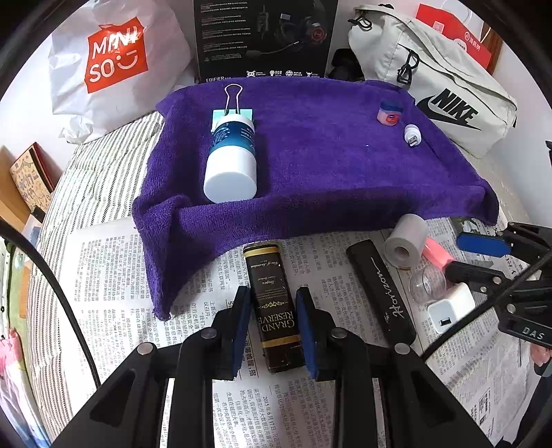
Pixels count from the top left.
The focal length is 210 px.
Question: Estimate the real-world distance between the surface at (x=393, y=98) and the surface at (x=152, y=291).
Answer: 37.5 centimetres

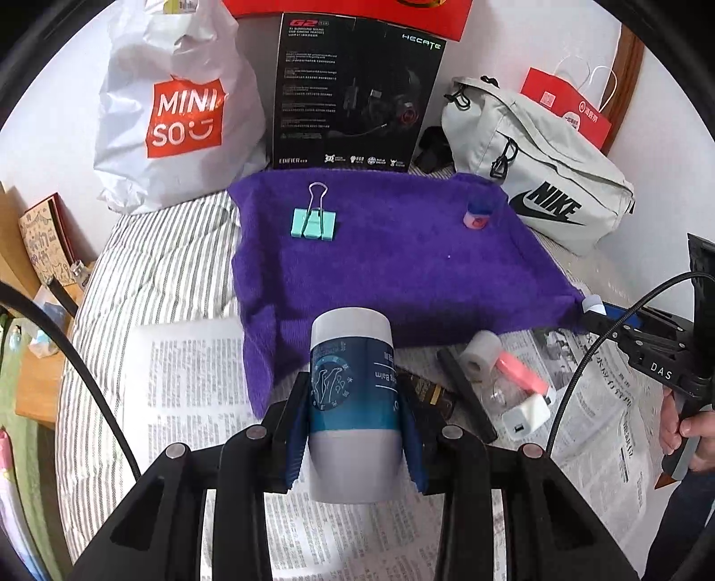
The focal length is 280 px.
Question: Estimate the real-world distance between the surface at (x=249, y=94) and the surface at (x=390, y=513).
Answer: 39.6 centimetres

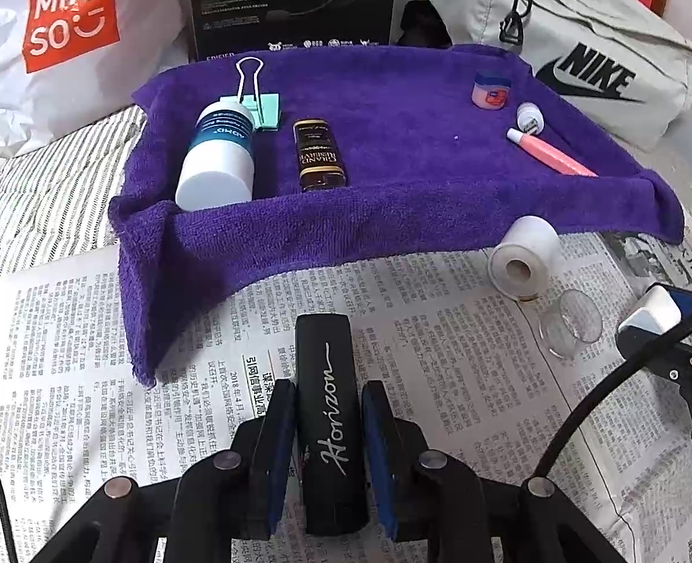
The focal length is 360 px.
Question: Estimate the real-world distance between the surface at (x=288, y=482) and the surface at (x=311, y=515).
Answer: 1.7 centimetres

